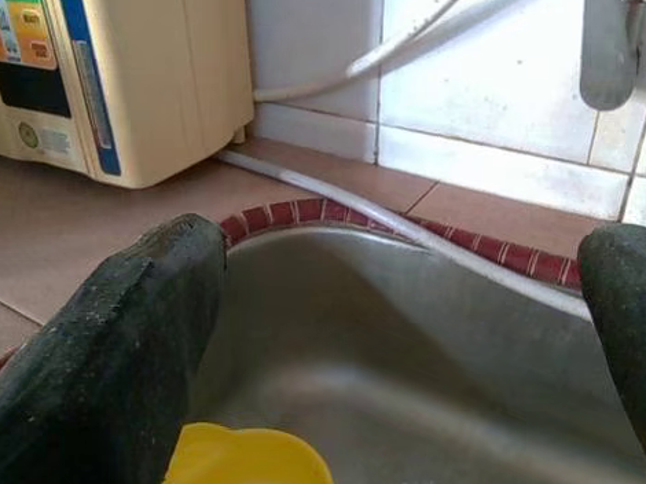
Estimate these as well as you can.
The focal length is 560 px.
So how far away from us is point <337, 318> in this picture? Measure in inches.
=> 16.1in.
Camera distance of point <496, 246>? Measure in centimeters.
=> 34.7cm.
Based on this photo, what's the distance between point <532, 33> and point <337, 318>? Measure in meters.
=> 0.239m.
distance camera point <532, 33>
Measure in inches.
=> 13.5in.
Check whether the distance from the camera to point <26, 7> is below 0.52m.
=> Yep.
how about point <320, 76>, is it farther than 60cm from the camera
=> Nope.
